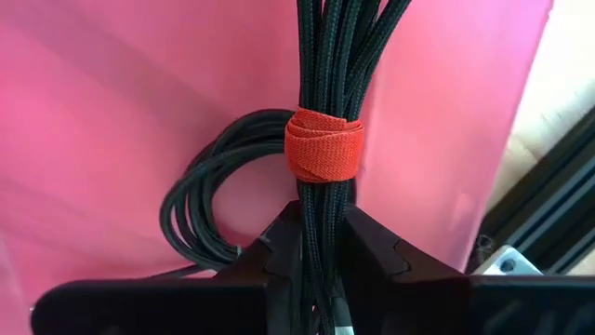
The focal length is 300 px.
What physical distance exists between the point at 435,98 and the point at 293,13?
0.274 feet

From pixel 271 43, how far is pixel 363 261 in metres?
0.10

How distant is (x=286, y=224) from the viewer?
3.32 inches

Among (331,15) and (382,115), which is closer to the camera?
(331,15)

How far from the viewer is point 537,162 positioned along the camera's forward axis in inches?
7.33

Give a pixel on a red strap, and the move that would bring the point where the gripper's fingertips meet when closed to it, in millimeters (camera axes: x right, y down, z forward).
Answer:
(323,145), offset (-3, -24, -30)

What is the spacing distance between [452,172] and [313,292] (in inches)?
4.88

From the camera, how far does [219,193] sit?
0.15 meters

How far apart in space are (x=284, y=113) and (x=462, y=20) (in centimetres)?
9.6

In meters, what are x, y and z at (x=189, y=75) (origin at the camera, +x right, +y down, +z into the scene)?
(-0.044, -0.037, 0.125)

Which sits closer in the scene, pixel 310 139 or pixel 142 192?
pixel 310 139

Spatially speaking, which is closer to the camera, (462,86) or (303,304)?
(303,304)

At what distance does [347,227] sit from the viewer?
8.6 cm

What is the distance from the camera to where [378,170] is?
16.5 cm

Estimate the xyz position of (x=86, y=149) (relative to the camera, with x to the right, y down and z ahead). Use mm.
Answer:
(-89, -7, 127)

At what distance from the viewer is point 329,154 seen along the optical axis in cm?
8.0

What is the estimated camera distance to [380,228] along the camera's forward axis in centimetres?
8.1

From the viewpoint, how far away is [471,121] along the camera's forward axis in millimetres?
164
